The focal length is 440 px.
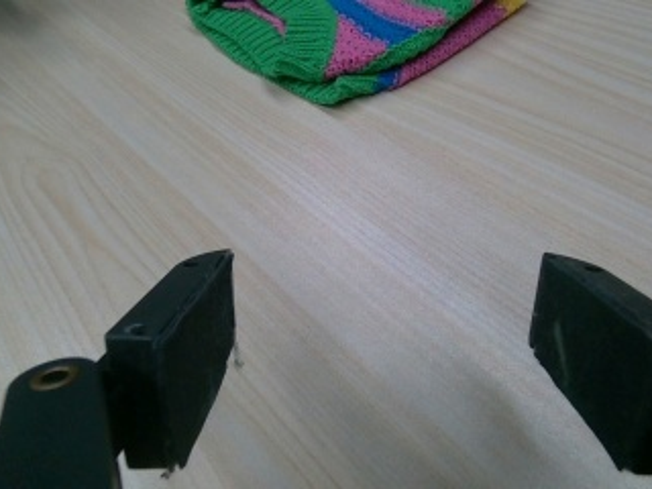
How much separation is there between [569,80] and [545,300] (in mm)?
131

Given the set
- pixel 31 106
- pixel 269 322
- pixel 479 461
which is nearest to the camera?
pixel 479 461

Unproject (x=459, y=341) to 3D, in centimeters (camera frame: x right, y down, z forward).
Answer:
(3.9, 2.8, 12.7)

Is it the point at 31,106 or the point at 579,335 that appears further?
the point at 31,106

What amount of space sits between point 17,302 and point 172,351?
12.9 cm

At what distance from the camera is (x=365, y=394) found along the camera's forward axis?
123 mm

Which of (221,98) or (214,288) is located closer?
(214,288)

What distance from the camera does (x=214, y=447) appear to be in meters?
0.122

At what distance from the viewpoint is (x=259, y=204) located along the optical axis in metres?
0.169

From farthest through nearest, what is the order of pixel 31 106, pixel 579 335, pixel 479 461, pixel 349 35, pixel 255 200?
pixel 31 106 → pixel 349 35 → pixel 255 200 → pixel 479 461 → pixel 579 335

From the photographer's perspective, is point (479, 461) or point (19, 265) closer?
point (479, 461)

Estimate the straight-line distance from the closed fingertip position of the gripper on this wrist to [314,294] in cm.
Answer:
3.6

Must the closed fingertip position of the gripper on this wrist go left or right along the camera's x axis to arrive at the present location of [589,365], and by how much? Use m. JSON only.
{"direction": "right", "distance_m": 0.035}

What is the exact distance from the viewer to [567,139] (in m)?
0.163

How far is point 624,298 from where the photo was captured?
73mm

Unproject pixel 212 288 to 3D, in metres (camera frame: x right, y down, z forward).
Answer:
(-0.021, 0.008, 0.085)

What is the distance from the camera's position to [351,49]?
18.9 centimetres

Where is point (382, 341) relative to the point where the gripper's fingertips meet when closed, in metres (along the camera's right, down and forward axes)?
(0.004, 0.020, 0.019)

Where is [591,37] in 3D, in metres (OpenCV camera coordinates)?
(0.119, -0.093, 0.193)

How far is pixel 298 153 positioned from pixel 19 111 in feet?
0.519

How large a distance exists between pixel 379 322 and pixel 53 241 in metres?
0.132

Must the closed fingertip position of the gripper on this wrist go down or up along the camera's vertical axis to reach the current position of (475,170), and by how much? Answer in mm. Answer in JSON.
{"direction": "up", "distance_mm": 36}

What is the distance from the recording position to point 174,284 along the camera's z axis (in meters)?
0.082

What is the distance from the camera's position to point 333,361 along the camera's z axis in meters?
0.130

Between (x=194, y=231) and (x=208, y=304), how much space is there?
0.294 feet

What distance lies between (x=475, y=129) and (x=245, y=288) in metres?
0.108

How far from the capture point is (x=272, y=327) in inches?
5.49
